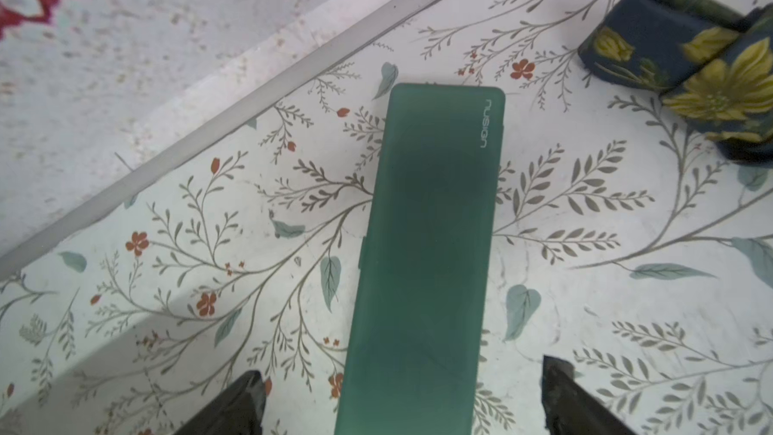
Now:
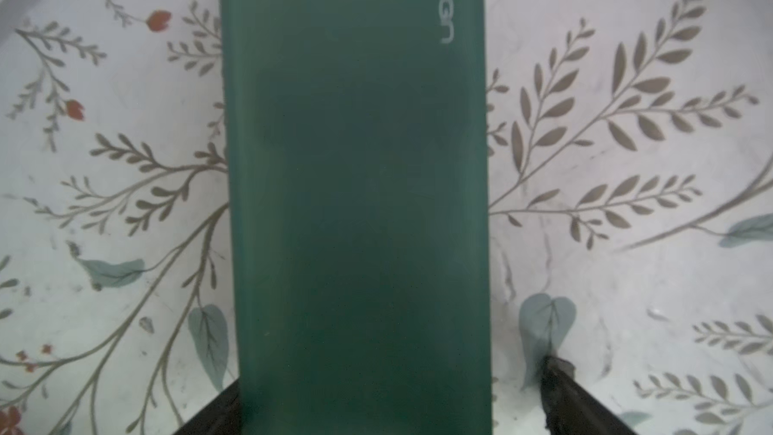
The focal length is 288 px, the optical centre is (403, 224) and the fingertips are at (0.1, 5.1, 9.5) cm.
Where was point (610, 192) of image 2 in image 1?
[566, 235]
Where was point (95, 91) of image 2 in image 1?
[303, 139]
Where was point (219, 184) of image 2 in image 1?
[354, 194]
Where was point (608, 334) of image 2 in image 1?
[559, 317]
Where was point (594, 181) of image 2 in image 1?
[557, 227]
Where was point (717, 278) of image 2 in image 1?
[628, 295]
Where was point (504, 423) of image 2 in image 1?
[490, 361]
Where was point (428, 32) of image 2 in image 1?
[474, 142]
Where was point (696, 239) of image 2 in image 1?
[616, 270]
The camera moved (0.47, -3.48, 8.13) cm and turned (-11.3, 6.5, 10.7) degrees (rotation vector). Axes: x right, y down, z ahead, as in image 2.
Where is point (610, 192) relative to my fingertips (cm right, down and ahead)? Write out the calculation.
Same point in image 1: (566, 235)
Lens distortion: small
Without the rotation = (566, 235) rotated by (11.3, -6.5, -10.7) degrees = (522, 152)
Parallax in x = 522 − 610 = -88 px
Pixels from centre = 522 − 403 = 119 px
Depth = (focal length × move right − pixels from centre × move ahead) ÷ parallax = (288 × 0.47 − 119 × 8.13) ÷ (-88) = (135.36 − 967.47) ÷ (-88) = -832.11 ÷ (-88) = 9.5 cm
Right of the camera = (x − centre x) × depth ÷ focal length = (610 − 403) × 9.5 ÷ 288 = 6.8 cm
Down from the camera = (y − centre y) × depth ÷ focal length = (192 − 224) × 9.5 ÷ 288 = -1.1 cm
Offset = (right, down, depth) − fingertips = (6.8, -1.1, 9.5) − (0.1, 5.1, 9.5) = (6.7, -6.2, 0.0) cm
Between the fingers? no
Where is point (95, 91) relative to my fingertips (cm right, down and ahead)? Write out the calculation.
Same point in image 1: (303, 139)
Lens distortion: small
Without the rotation = (303, 139) rotated by (11.3, -6.5, -10.7) degrees = (233, 93)
Parallax in x = 233 − 95 = 138 px
Pixels from centre = 233 − 403 = -170 px
Depth = (focal length × move right − pixels from centre × move ahead) ÷ parallax = (288 × 0.47 − (-170) × 8.13) ÷ 138 = (135.36 − (-1382.1)) ÷ 138 = 1517.46 ÷ 138 = 11.0 cm
Right of the camera ≈ -11.8 cm
Down from the camera ≈ -4.7 cm
Offset = (right, down, depth) − fingertips = (-11.8, -4.7, 11.0) − (0.1, 5.1, 9.5) = (-11.9, -9.8, 1.5) cm
Between the fingers? no
